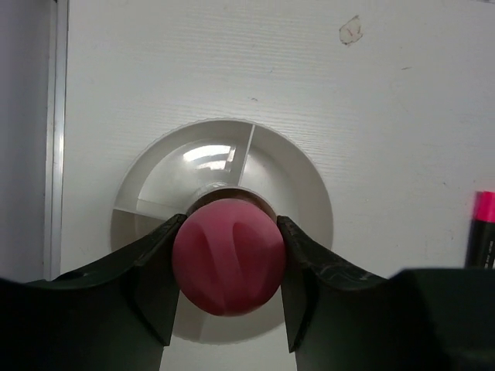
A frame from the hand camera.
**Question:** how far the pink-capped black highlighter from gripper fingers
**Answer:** 31.8 cm.

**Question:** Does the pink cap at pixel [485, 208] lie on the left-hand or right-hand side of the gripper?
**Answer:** Right.

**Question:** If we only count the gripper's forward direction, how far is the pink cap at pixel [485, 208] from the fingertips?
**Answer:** 11.0 cm.

